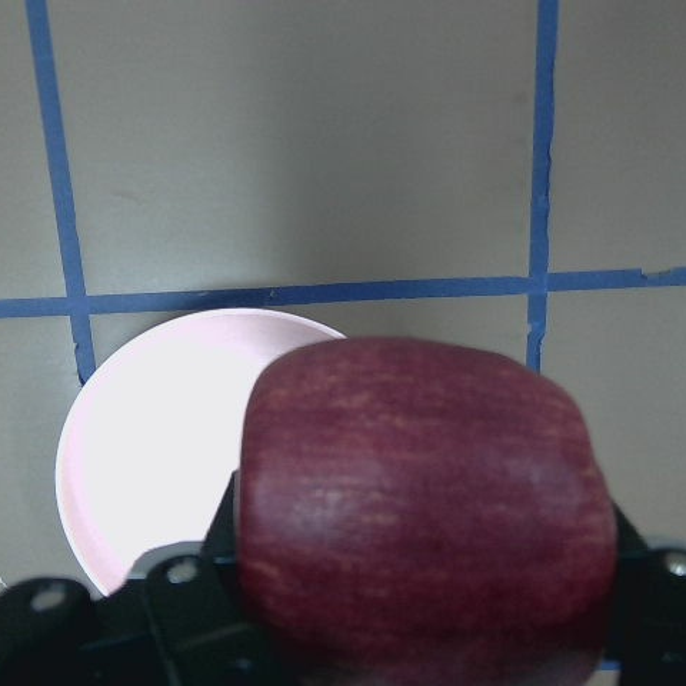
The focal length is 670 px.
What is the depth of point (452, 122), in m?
0.332
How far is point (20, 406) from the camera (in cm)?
36.6
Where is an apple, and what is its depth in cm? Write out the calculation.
Location: (428, 529)
Opposite edges: (237, 511), (612, 511)
Apparent size = 612 - 237 = 375 px
Actual size ≈ 6.8 cm
Distance from the camera = focal length * actual size / apparent size = 670 * 6.8 / 375 = 12.1 cm
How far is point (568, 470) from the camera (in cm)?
12.2
